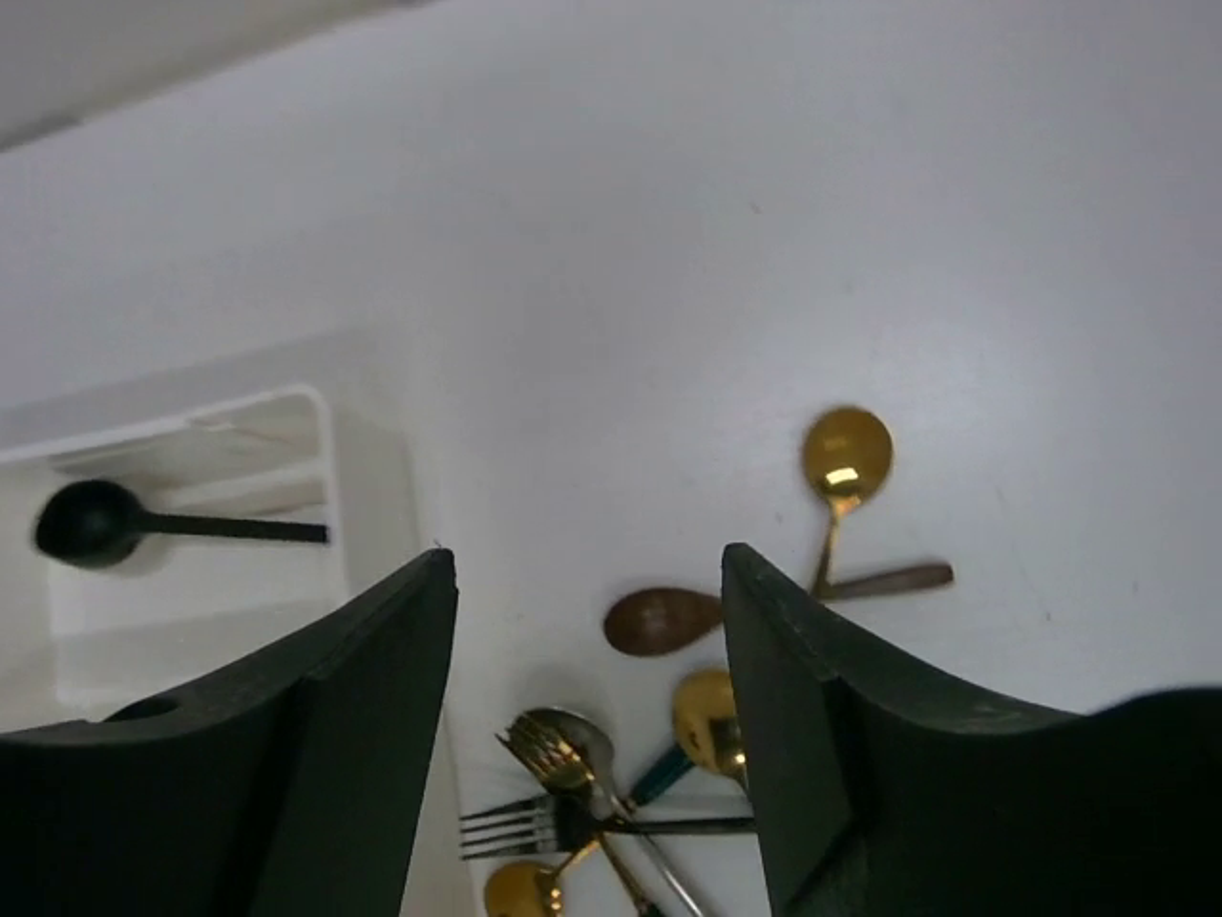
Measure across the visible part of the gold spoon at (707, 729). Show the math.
Physical size ≈ 4.5 cm
Opposite edges: (696, 673), (716, 773)
Apparent size = √((716 − 696)² + (773 − 673)²) = 102 px
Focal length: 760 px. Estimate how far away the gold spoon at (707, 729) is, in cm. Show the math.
Distance from the camera = focal length × physical size ÷ apparent size = 760 × 4.5 ÷ 102 = 33.5 cm
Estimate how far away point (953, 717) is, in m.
0.07
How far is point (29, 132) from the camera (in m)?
0.48
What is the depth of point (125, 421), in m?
0.45
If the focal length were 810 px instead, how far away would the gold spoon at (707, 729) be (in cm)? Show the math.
Distance from the camera = focal length × physical size ÷ apparent size = 810 × 4.5 ÷ 102 = 35.7 cm
